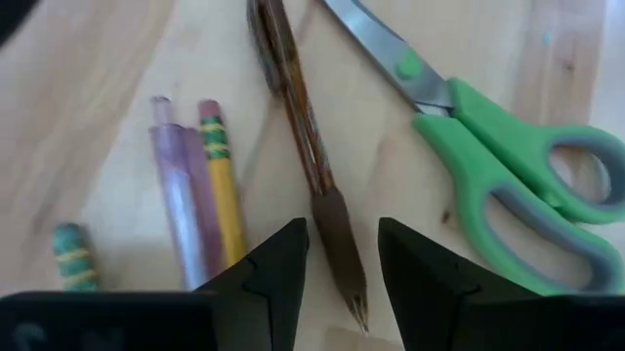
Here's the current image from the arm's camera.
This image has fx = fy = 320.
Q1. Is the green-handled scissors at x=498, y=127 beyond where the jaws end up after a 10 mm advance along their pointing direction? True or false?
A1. true

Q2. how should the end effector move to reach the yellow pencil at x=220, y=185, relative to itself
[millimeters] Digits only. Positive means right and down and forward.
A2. [-40, -19, -2]

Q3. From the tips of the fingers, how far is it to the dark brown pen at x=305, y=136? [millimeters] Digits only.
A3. 36

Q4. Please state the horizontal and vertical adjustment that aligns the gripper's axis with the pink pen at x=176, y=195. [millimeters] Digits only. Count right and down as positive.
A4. [-54, -16]

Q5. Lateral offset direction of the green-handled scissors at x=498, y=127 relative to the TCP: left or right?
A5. right

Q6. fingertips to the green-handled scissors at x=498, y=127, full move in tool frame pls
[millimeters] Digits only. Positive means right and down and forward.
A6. [59, -33, 21]

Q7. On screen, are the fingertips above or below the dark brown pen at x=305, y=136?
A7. below

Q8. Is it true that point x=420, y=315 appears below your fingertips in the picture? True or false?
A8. true

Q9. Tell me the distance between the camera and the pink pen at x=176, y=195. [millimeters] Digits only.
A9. 99

